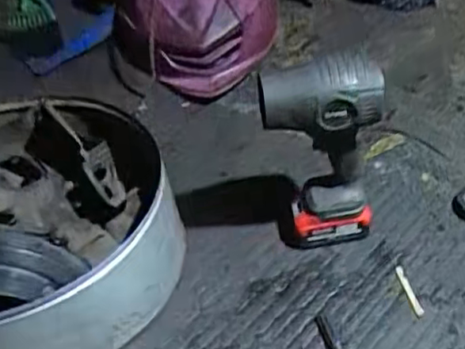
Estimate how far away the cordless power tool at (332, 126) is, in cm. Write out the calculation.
Edges: (321, 56), (321, 246)
Physical size parallel to the image plane ≈ 26.3 cm
Size in pixels = 246 − 56 = 190 px
Focal length ≈ 630 px
Depth = focal length × physical size / size in pixels = 630 × 26.3 / 190 = 87.2 cm
